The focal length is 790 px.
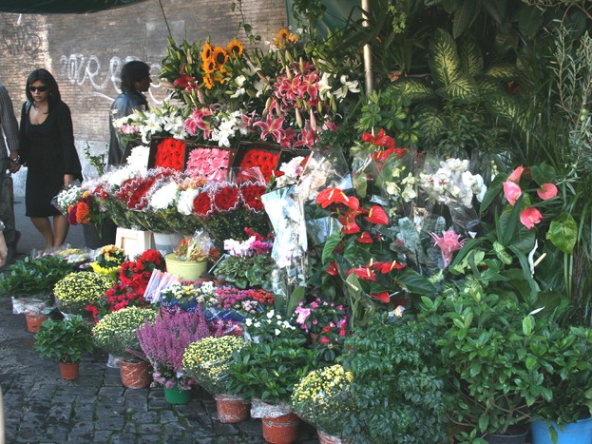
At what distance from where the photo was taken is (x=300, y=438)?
394 centimetres

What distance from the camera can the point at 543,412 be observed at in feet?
11.0

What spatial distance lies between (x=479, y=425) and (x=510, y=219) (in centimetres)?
96

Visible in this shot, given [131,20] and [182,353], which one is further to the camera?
[131,20]

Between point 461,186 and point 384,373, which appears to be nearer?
point 384,373

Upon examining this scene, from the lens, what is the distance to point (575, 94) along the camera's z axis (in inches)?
149

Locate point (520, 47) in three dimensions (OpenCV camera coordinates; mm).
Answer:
(1337, -1042, 4692)

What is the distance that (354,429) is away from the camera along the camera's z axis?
328cm

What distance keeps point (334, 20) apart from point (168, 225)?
6.37ft

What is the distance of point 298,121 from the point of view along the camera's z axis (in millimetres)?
5414

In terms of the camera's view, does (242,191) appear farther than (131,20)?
No

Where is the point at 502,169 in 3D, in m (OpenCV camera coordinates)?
(1.05, -0.27, 4.01)

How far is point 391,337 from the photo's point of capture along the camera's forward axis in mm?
3357

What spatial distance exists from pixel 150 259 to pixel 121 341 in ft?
3.80

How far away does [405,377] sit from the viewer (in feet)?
10.6

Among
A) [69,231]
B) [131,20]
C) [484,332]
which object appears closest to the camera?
[484,332]

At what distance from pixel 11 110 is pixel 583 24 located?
5193mm

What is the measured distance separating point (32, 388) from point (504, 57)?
136 inches

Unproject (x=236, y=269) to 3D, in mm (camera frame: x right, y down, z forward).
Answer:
(-366, 290, 4818)

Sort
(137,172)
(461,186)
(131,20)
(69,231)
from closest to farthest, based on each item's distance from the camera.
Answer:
(461,186)
(137,172)
(69,231)
(131,20)

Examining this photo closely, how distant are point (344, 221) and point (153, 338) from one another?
3.97ft

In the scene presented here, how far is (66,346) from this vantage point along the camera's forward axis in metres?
4.65

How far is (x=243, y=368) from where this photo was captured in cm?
382
